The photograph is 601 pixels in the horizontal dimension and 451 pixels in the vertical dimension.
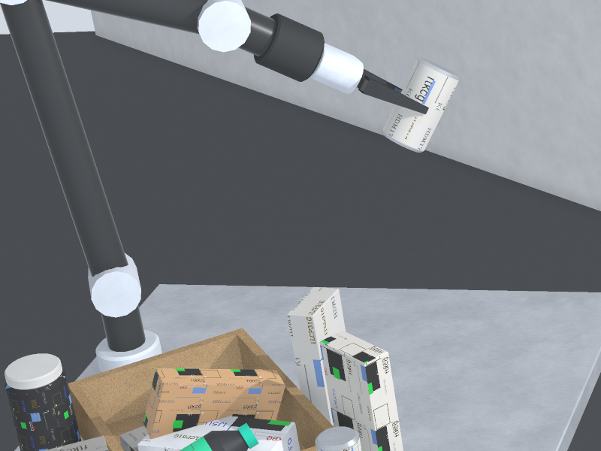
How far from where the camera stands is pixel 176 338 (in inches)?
117.21

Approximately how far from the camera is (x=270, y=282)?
17.408 feet

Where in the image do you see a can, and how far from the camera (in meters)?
(427, 92), 2.806 meters

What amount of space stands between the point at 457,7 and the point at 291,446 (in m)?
3.208

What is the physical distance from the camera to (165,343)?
116.80 inches

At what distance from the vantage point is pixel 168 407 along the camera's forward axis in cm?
255.4

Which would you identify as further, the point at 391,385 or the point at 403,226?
the point at 403,226

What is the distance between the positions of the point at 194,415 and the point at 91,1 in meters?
0.572

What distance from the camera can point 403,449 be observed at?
2530mm

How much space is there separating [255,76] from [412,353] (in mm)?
3910

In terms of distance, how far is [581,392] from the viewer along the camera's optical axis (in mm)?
2647

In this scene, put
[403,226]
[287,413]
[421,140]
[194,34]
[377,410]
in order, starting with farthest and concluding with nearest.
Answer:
[194,34]
[403,226]
[421,140]
[287,413]
[377,410]

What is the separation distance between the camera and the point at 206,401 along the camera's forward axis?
257.0 centimetres

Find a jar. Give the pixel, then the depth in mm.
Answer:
[40,403], 2610 mm

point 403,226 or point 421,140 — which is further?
point 403,226

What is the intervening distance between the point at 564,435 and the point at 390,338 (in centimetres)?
39.2

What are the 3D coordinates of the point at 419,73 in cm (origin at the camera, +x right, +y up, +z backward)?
(16.8, 21.4, -281.1)

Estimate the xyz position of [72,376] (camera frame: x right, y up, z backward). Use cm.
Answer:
(-56.9, -37.8, -498.0)

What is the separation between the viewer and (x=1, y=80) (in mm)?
7209
